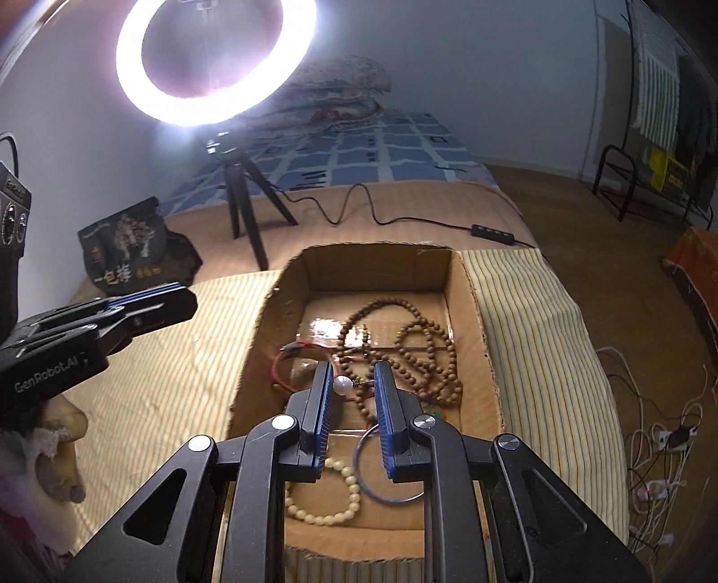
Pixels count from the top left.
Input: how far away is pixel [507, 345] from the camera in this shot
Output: 24.2 cm
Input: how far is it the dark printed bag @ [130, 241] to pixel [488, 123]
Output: 170.3 cm
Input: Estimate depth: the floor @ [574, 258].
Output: 79.9 cm
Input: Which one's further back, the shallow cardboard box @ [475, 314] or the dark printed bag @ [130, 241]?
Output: The dark printed bag
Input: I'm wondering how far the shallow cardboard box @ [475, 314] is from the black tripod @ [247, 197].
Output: 31.7 cm
